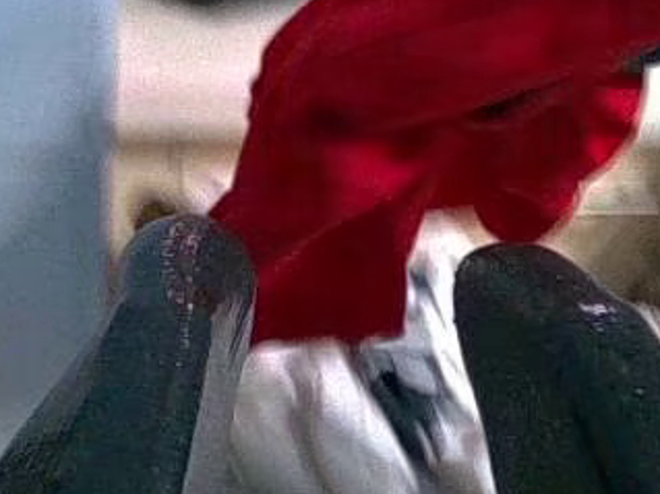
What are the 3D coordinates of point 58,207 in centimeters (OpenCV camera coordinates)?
(-10.5, -1.5, 31.7)

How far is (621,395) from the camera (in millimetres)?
70

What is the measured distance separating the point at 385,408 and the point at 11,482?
346 mm

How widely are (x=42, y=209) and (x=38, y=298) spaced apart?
43 mm

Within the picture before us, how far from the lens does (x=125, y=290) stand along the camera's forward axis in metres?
0.080

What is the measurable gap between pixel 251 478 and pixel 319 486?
0.098ft

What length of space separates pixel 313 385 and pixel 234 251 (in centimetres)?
31.1

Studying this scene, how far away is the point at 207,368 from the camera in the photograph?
7.0cm

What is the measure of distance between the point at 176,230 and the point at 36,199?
0.779ft

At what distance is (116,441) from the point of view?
2.43 inches

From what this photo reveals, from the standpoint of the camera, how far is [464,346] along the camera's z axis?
10.7 centimetres

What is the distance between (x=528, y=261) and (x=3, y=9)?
23.0 cm

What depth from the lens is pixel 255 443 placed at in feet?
1.241

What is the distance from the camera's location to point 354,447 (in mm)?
380

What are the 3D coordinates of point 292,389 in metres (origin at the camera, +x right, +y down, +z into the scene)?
(-0.018, 0.066, 0.394)

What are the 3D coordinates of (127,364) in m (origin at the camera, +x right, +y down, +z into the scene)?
(-0.017, 0.010, 0.068)

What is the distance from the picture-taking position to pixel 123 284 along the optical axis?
81 millimetres

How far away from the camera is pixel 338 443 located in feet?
1.241
